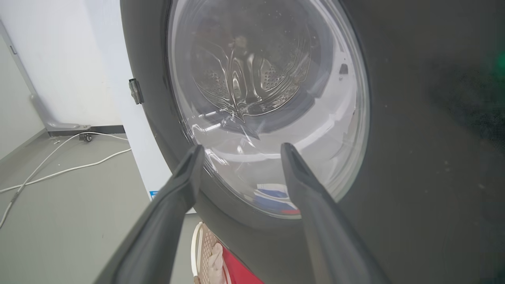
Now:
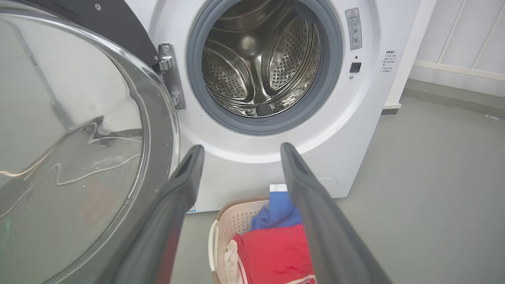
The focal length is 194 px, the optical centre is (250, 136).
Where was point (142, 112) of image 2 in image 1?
moved
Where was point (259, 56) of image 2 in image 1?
[251, 57]
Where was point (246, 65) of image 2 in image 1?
[239, 65]
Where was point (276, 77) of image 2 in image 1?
[267, 79]
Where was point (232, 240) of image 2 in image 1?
[217, 243]
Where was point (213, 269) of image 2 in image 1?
[195, 274]
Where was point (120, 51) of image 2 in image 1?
moved
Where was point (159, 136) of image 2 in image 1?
moved
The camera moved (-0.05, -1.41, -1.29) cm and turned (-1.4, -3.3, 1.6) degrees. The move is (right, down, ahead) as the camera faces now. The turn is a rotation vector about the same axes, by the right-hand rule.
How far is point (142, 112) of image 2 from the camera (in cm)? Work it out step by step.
Match in image 1: it moved, so can't triangulate
Depth by eye ≈ 29.2 cm
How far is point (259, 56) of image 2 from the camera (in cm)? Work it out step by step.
Match in image 1: (251, 57)
Lens distortion: small
With the camera's turn undone = (251, 57) rotated by (1.4, 3.3, -1.6) degrees = (260, 51)
Disparity in y = 51 - 56 = -5 px, too small to triangulate
Depth by eye ≈ 76.7 cm
